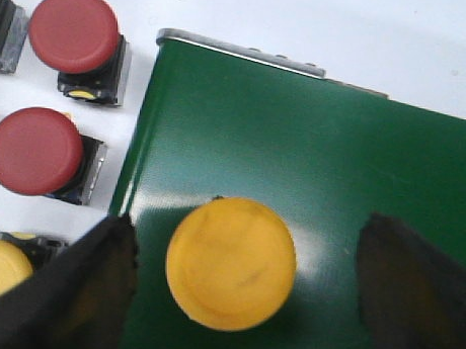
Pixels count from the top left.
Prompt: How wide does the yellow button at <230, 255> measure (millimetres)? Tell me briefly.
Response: Approximately 40 millimeters.

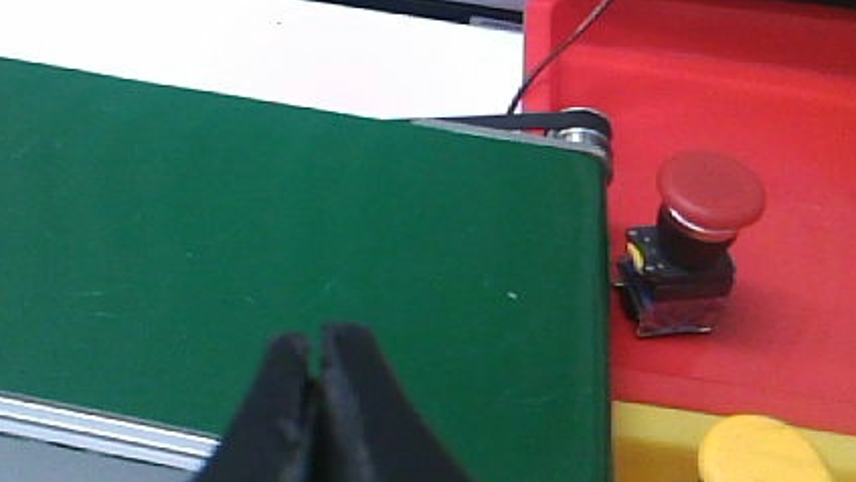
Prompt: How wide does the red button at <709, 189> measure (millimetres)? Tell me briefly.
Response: Approximately 37 millimeters.

